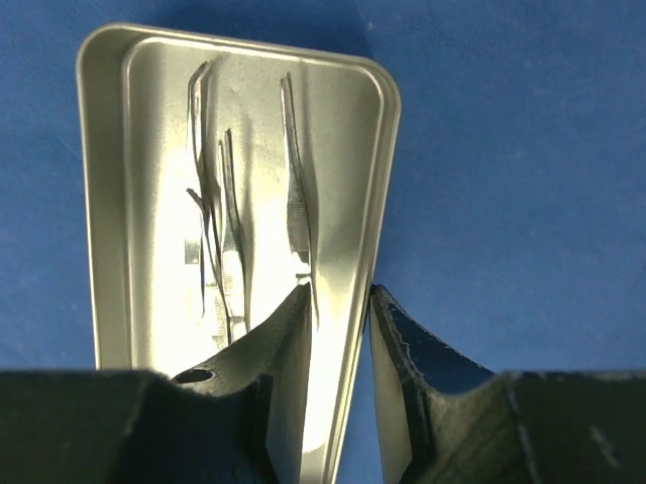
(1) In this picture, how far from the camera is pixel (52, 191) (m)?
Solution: 0.154 m
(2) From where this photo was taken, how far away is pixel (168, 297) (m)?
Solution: 0.170 m
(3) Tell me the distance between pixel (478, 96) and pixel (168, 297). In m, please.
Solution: 0.134 m
